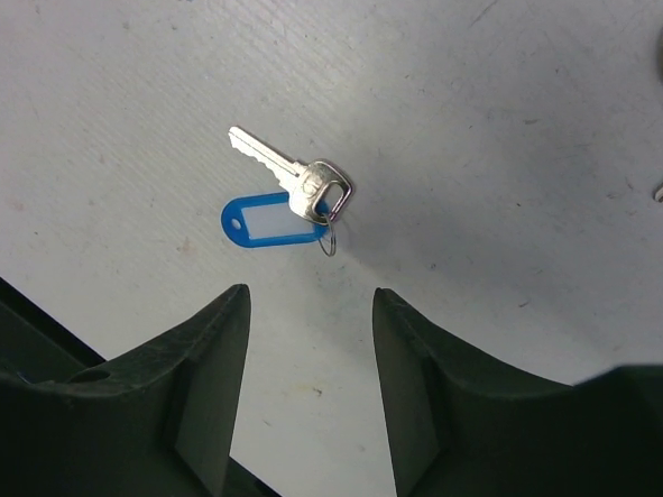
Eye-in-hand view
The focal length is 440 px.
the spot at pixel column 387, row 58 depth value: 14 centimeters
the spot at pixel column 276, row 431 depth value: 27 centimeters
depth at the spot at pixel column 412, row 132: 15 centimeters
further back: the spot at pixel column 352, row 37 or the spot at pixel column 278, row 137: the spot at pixel column 278, row 137
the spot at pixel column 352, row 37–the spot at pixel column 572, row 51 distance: 7 centimeters
